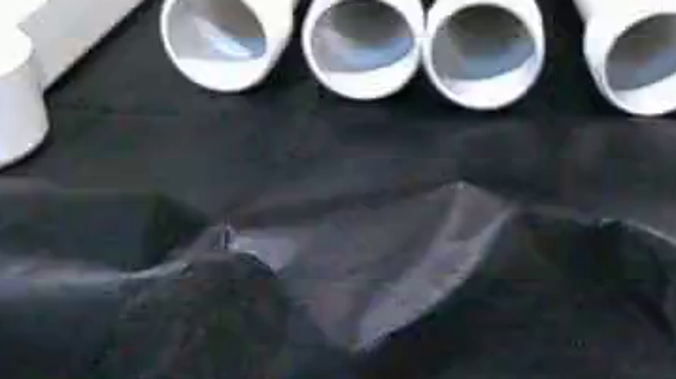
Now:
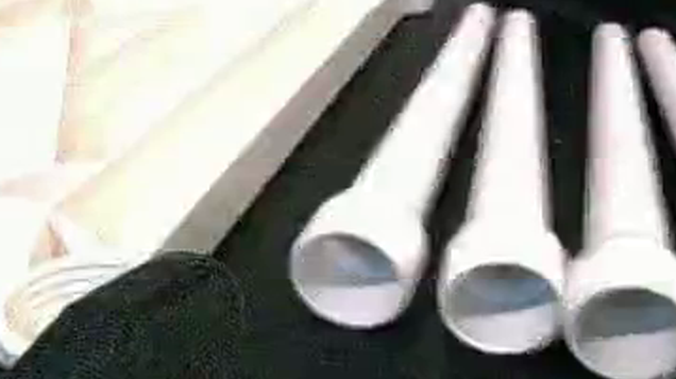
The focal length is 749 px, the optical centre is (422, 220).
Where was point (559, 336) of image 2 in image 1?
[419, 69]
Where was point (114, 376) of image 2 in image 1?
on the gripper
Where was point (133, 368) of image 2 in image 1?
on the gripper
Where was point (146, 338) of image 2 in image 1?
on the gripper
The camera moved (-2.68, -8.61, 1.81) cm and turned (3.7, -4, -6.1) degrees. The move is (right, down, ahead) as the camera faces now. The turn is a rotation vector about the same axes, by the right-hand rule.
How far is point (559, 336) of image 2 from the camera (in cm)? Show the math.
In image 1: (419, 69)
Lens distortion: small
Without the rotation = (419, 69) rotated by (-3.7, 4, 6.1) degrees = (484, 122)
Disparity in y = 122 - 336 = -214 px
Pixels from centre = 122 - 220 = -98 px
Depth = (focal length * move down - pixels from centre * move ahead) / disparity = (749 * (-8.61) - (-98) * 1.81) / (-214) = (-6448.89 - (-177.38)) / (-214) = -6271.51 / (-214) = 29.3 cm
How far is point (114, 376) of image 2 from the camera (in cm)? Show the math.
In image 1: it moves with the camera, so can't triangulate
Depth ~ 7.1 cm
